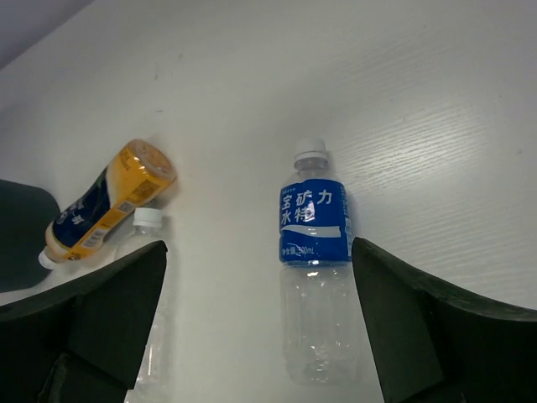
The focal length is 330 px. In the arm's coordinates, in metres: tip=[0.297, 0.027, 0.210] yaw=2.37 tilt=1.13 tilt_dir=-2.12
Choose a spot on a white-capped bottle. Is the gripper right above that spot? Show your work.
White-capped bottle: pixel (152, 381)
Going straight down, the gripper lands at: (333, 257)
Error right in the picture: about -0.237 m
Error up in the picture: about -0.137 m
Picture right, in the arm's axes = (cos(yaw), sin(yaw)) = (cos(2.37), sin(2.37)) = (-0.717, 0.697)
Picture up, in the arm's axes = (-sin(yaw), cos(yaw)) = (-0.697, -0.717)
Move = error right * picture right + error up * picture up = -0.237 * (-0.717, 0.697) + (-0.137) * (-0.697, -0.717) = (0.265, -0.067) m
Target = tip + move = (0.297, 0.027) + (0.265, -0.067) = (0.562, -0.040) m
Distance to move = sqrt(0.265^2 + (-0.067)^2) = 0.273 m
Lined up (within 0.02 m)? 0.273 >= 0.02, so no
